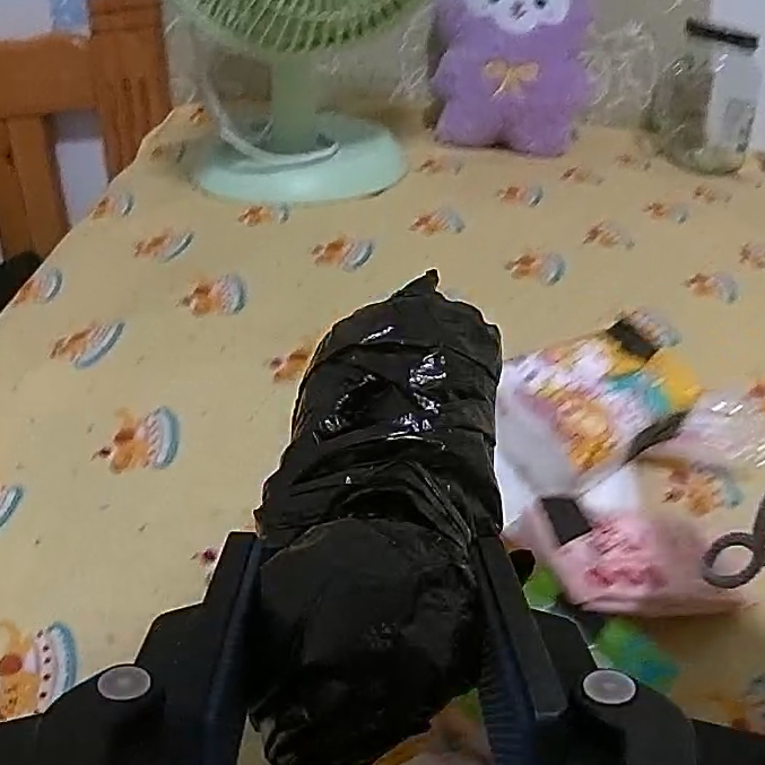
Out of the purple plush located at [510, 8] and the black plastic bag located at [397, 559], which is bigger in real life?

purple plush

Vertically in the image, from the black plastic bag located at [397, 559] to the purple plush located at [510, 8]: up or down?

up

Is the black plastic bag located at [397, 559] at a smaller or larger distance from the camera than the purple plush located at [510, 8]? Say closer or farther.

closer

